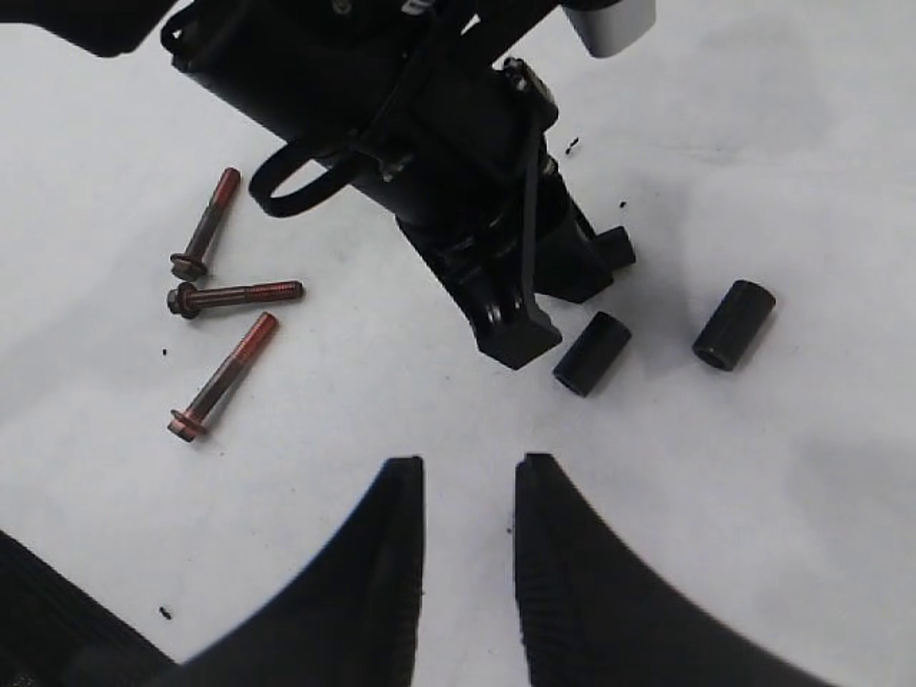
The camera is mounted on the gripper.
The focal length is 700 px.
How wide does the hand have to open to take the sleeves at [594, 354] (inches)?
about 0.7 inches
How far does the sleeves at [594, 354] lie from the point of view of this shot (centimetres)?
about 29.3 centimetres
